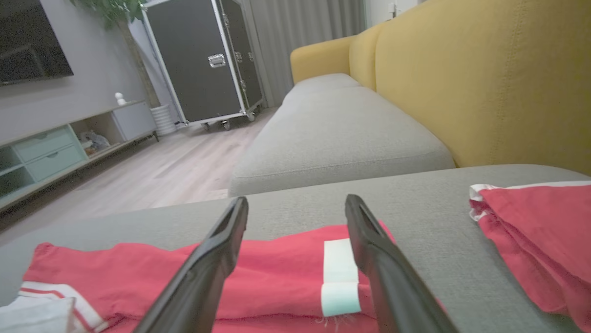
how far the surface at 291,110 from the surface at 255,280
Roughly is fine.
Answer:
Estimated: 1.0 m.
What's the camera's distance to the garment located at 274,272? Roughly is fine.
Answer:
I'd estimate 0.2 m.
Relative to the camera, is the surface at 401,239 farther off than the surface at 300,53?
Answer:
Nope
Find the depth of the surface at 255,280. Roughly is fine.
Answer:
Around 0.2 m.
nearer the camera? the surface at 101,93 or the surface at 291,110
Answer:
The surface at 291,110, it seems.
For the log: distance between the surface at 300,53 and the garment located at 274,272? Roughly is fine.
Answer:
I get 2.7 m.
Let me know the depth of the surface at 208,78. Roughly is fine.
Answer:
Its depth is about 2.5 m.
